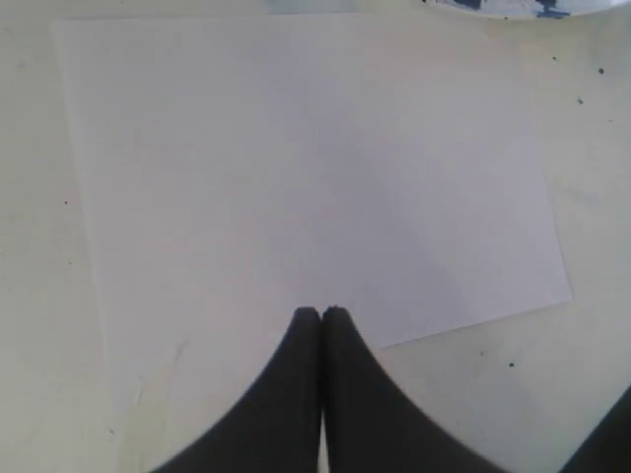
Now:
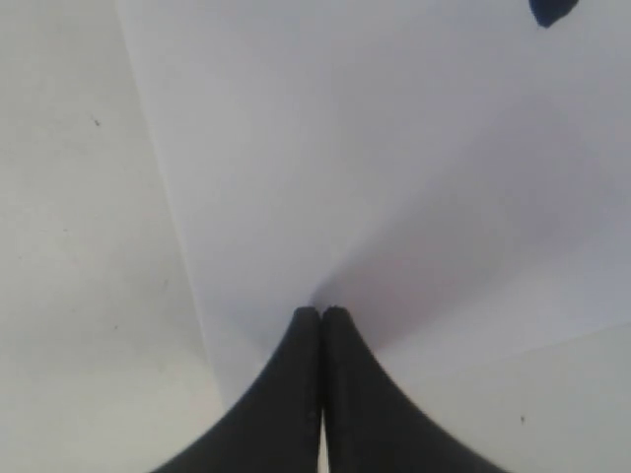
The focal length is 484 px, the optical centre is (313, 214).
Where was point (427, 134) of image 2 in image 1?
[225, 270]
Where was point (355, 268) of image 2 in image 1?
[190, 331]
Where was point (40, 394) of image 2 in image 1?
[31, 390]
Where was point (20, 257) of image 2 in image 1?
[32, 322]
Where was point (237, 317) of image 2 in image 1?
[130, 354]
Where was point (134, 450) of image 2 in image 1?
[72, 422]
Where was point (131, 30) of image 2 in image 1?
[96, 227]
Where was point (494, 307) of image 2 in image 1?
[260, 352]
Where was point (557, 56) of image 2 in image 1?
[284, 238]
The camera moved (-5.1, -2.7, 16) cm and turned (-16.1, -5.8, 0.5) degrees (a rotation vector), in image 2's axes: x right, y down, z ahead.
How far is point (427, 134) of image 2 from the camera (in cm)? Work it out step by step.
Match in image 1: (225, 270)
Lens distortion: small
Without the rotation = (225, 270) rotated by (16.1, 5.8, -0.5) degrees = (275, 134)
Shift in x = 275 - 427 = -152 px
Pixels from centre = 275 - 313 = -38 px
Depth = (focal length · move right - pixels from centre · move ahead) / shift = (484 · (-5.1) - (-38) · 16) / (-152) = (-2468.4 - (-608)) / (-152) = -1860.4 / (-152) = 12.2 cm
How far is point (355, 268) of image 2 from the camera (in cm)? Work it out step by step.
Match in image 1: (190, 331)
Lens distortion: small
Without the rotation = (190, 331) rotated by (16.1, 5.8, -0.5) degrees = (244, 193)
Shift in x = 244 - 355 = -111 px
Pixels from centre = 244 - 313 = -69 px
Depth = (focal length · move right - pixels from centre · move ahead) / shift = (484 · (-5.1) - (-69) · 16) / (-111) = (-2468.4 - (-1104)) / (-111) = -1364.4 / (-111) = 12.3 cm
